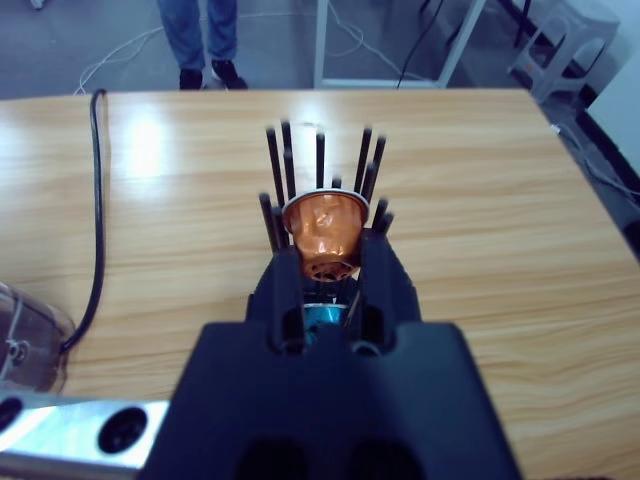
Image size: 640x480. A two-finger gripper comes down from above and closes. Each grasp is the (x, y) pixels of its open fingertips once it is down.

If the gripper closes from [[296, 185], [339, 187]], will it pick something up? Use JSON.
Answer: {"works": true}

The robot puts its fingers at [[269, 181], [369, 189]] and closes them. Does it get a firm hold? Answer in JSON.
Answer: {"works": false, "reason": "blocked"}

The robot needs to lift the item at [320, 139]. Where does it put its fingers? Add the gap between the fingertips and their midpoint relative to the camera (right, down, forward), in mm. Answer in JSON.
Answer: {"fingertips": [[295, 185], [340, 186]], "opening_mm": 26, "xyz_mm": [-6, -40, 172]}

